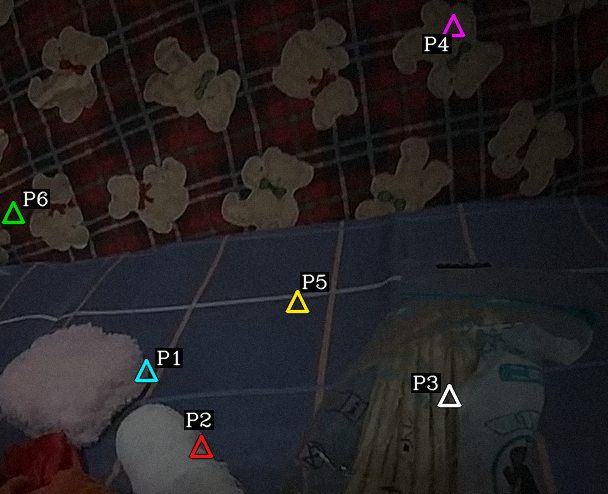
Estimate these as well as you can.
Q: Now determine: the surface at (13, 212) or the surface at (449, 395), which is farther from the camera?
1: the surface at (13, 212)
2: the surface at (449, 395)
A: 1
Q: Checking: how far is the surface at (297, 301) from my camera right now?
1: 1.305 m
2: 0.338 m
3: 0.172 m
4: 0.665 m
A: 2
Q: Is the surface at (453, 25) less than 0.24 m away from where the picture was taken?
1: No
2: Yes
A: 1
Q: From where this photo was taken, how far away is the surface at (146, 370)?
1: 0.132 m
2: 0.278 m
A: 2
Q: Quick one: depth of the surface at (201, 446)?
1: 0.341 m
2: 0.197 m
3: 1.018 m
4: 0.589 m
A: 2
